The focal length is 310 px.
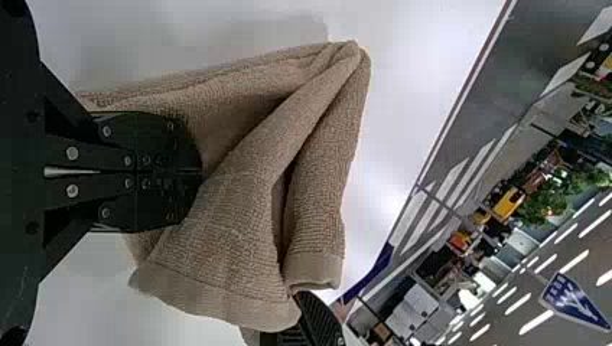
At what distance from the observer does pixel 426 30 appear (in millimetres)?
346

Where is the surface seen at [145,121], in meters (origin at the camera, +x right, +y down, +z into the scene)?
(-0.073, -0.023, 0.141)

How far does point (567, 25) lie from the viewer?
404.2cm

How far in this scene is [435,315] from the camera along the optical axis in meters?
8.648

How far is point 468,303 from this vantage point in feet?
29.881

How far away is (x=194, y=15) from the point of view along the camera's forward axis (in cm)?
18.4

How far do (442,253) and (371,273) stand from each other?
25.116 ft

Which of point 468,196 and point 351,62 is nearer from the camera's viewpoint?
point 351,62

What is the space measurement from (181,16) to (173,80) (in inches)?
1.57

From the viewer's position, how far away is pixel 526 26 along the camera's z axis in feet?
10.212

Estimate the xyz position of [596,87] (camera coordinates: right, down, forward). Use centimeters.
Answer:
(623.0, -181.4, 664.1)

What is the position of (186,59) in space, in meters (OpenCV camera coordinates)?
(-0.076, -0.072, 0.199)

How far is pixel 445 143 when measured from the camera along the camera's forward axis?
11.949ft

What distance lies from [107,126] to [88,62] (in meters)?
0.071

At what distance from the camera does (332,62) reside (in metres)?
0.273

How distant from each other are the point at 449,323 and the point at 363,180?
987.4cm

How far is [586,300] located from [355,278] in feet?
10.334

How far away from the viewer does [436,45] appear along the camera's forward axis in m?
0.377

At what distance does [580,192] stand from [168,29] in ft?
42.814

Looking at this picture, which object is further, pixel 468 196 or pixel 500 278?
pixel 500 278

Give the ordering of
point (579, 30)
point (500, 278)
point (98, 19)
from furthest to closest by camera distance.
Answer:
point (500, 278) → point (579, 30) → point (98, 19)

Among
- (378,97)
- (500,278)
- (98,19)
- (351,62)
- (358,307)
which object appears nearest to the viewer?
(98,19)

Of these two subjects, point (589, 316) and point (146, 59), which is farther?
point (589, 316)
